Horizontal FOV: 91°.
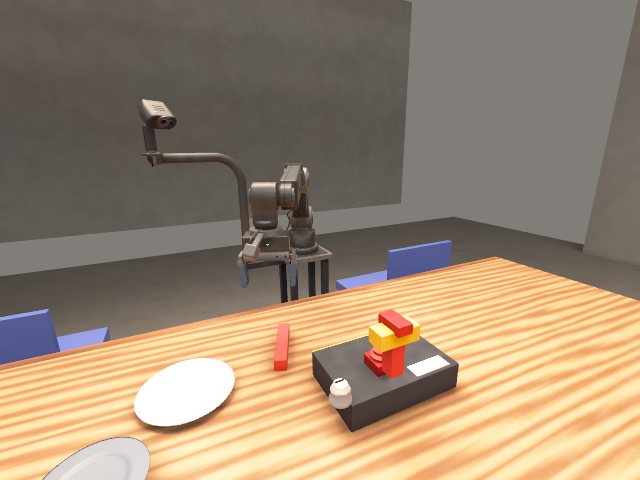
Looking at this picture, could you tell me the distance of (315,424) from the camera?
1.759 feet

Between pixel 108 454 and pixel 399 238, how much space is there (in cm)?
468.8

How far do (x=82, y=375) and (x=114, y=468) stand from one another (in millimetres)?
329

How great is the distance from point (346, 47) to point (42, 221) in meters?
6.481

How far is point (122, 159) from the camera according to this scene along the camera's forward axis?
5.364 m

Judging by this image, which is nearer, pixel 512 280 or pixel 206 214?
pixel 512 280

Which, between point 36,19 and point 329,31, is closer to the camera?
point 36,19

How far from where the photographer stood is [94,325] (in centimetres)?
249.2

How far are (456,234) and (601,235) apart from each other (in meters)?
1.740

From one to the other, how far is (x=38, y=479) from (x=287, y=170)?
679mm

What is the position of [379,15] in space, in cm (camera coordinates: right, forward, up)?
(127.7, 670.8, 481.7)

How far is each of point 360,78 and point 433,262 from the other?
6511mm

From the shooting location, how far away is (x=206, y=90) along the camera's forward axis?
18.557ft

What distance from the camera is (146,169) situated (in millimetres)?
5550

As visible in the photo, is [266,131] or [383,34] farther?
[383,34]

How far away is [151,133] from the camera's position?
3.104ft

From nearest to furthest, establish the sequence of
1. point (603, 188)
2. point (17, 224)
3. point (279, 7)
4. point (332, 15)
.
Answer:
point (603, 188) < point (17, 224) < point (279, 7) < point (332, 15)

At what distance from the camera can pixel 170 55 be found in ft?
17.405

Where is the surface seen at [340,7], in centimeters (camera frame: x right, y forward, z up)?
(41.4, 631.9, 470.0)

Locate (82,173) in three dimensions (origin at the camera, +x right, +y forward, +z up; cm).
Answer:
(-393.2, 517.5, 110.1)

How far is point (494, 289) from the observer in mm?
1046

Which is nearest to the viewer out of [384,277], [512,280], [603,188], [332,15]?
[512,280]

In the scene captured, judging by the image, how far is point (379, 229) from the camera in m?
5.445
